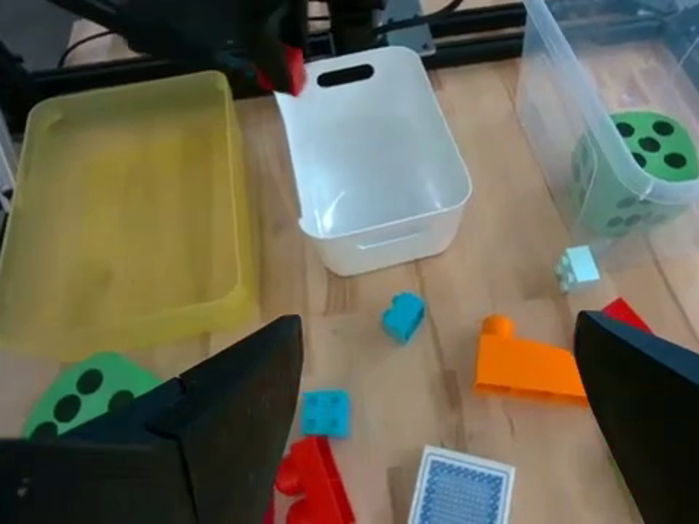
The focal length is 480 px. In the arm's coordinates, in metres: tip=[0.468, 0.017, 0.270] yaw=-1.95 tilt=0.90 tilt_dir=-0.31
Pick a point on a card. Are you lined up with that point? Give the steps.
Card: pixel (462, 488)
Going straight down, the gripper lands at: (451, 473)
Offset right in the picture ~ 0.007 m
Offset up in the picture ~ -0.009 m
Picture right, in the arm's axes = (cos(yaw), sin(yaw)) = (cos(-1.95), sin(-1.95)) = (-0.370, -0.929)
Picture up, in the arm's axes = (-sin(yaw), cos(yaw)) = (0.929, -0.370)
Move = offset right * picture right + offset up * picture up = 0.007 * (-0.370, -0.929) + (-0.009) * (0.929, -0.370) = (-0.011, -0.003) m
Target = tip + move = (0.468, 0.017) + (-0.011, -0.003) = (0.457, 0.014) m
Distance to move = sqrt((-0.011)**2 + (-0.003)**2) = 0.011 m
Lined up (within 0.02 m)? 0.011 < 0.02, so yes
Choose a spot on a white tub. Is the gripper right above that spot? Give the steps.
White tub: pixel (380, 160)
Going straight down, the gripper lands at: (451, 473)
Offset right in the picture ~ -0.059 m
Offset up in the picture ~ 0.293 m
Picture right, in the arm's axes = (cos(yaw), sin(yaw)) = (cos(-1.95), sin(-1.95)) = (-0.370, -0.929)
Picture up, in the arm's axes = (-sin(yaw), cos(yaw)) = (0.929, -0.370)
Move = offset right * picture right + offset up * picture up = -0.059 * (-0.370, -0.929) + 0.293 * (0.929, -0.370) = (0.294, -0.054) m
Target = tip + move = (0.468, 0.017) + (0.294, -0.054) = (0.762, -0.037) m
Distance to move = sqrt(0.294**2 + (-0.054)**2) = 0.299 m
Lined up (within 0.02 m)? 0.299 >= 0.02, so no
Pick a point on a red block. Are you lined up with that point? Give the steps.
Red block: pixel (296, 70)
Going straight down, the gripper lands at: (451, 473)
Offset right in the picture ~ -0.103 m
Offset up in the picture ~ 0.258 m
Picture right, in the arm's axes = (cos(yaw), sin(yaw)) = (cos(-1.95), sin(-1.95)) = (-0.370, -0.929)
Picture up, in the arm's axes = (-sin(yaw), cos(yaw)) = (0.929, -0.370)
Move = offset right * picture right + offset up * picture up = -0.103 * (-0.370, -0.929) + 0.258 * (0.929, -0.370) = (0.278, 0.000) m
Target = tip + move = (0.468, 0.017) + (0.278, 0.000) = (0.746, 0.017) m
Distance to move = sqrt(0.278**2 + 0.000**2) = 0.278 m
Lined up (within 0.02 m)? 0.278 >= 0.02, so no
